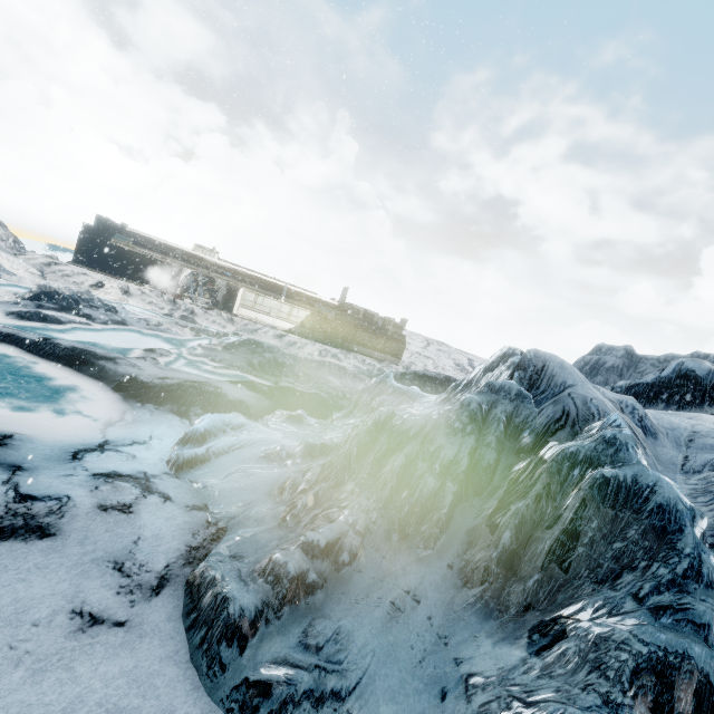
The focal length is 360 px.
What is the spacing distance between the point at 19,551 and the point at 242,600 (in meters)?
3.17

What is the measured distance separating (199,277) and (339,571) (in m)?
43.0

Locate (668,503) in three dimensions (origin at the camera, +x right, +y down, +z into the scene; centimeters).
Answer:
(328, 154, 376)

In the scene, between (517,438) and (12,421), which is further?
(12,421)

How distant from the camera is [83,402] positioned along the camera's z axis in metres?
10.2

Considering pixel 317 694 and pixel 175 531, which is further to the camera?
pixel 175 531

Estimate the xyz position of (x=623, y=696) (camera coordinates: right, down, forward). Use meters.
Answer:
(2.18, 2.79, 2.93)

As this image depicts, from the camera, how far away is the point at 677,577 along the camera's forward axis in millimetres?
3361

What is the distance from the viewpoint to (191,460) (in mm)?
8078

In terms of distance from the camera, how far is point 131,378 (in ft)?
39.5

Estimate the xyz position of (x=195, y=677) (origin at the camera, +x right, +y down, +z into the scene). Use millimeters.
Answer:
(-1868, 3717, 4137)

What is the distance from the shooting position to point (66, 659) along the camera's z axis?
3873 mm

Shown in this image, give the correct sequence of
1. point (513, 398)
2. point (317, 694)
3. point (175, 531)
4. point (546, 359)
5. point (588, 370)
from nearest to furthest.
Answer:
point (317, 694), point (175, 531), point (513, 398), point (546, 359), point (588, 370)

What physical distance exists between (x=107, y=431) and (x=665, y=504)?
10.8 m

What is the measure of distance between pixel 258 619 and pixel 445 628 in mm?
2231

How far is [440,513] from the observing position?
507cm

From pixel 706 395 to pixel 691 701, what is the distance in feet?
51.6

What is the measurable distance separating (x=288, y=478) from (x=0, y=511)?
14.2 feet

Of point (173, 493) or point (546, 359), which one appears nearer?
point (173, 493)

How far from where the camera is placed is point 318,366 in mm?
22141

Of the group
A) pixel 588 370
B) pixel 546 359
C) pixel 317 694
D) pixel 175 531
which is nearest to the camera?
pixel 317 694

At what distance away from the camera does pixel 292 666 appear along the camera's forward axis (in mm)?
3914

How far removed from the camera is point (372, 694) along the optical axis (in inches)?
144
